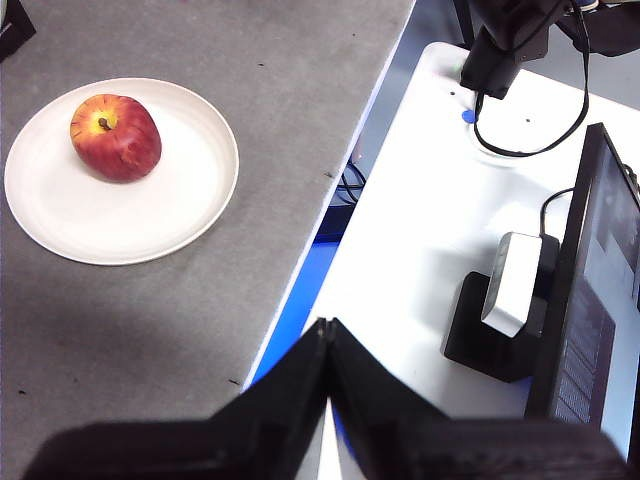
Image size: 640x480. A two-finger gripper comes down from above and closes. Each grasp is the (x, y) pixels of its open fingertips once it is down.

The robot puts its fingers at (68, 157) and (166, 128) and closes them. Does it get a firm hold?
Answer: Yes

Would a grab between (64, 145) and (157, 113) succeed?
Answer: Yes

